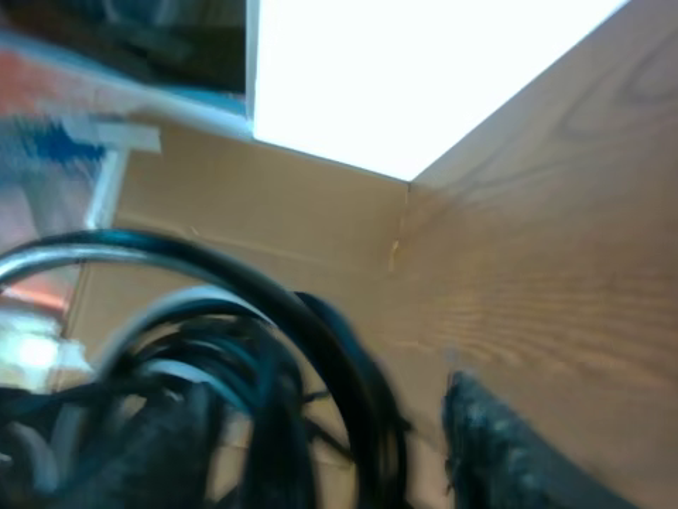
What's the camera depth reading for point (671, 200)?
approximately 0.335 m
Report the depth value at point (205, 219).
approximately 0.921 m
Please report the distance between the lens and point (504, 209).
approximately 0.567 m
